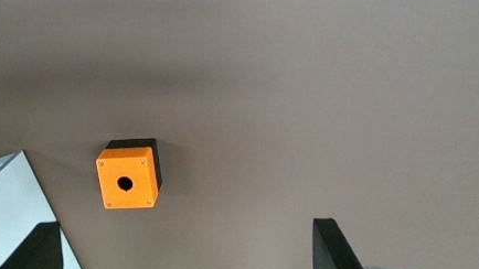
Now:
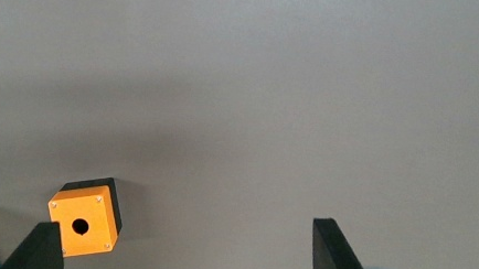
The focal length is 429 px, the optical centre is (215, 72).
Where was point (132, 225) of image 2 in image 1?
[172, 182]
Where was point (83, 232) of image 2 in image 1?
[127, 188]
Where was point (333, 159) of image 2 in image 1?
[371, 136]
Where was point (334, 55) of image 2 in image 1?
[384, 35]
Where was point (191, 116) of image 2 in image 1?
[234, 85]
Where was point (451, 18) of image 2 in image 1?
out of view
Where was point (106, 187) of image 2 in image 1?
[149, 149]
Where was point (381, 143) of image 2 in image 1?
[421, 125]
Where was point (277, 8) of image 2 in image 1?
out of view
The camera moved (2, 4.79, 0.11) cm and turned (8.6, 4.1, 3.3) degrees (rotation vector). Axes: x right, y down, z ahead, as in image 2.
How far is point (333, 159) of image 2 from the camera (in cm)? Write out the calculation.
In image 1: (371, 136)
Lens distortion: small
Corrected for the turn = (371, 136) rotated by (-8.6, -4.1, -3.3) degrees = (347, 193)
Shift in y = 193 − 159 = 34 px
Pixels from centre = 193 − 72 = 121 px
Depth = (focal length × move down − pixels from centre × move ahead) / shift = (429 × 4.79 − 121 × 0.11) / 34 = (2054.91 − 13.31) / 34 = 2041.6 / 34 = 60.0 cm
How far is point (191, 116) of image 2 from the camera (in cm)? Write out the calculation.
In image 1: (234, 85)
Lens distortion: small
Corrected for the turn = (234, 85) rotated by (-8.6, -4.1, -3.3) degrees = (206, 150)
Shift in y = 150 − 116 = 34 px
Pixels from centre = 150 − 72 = 78 px
Depth = (focal length × move down − pixels from centre × move ahead) / shift = (429 × 4.79 − 78 × 0.11) / 34 = (2054.91 − 8.58) / 34 = 2046.33 / 34 = 60.2 cm
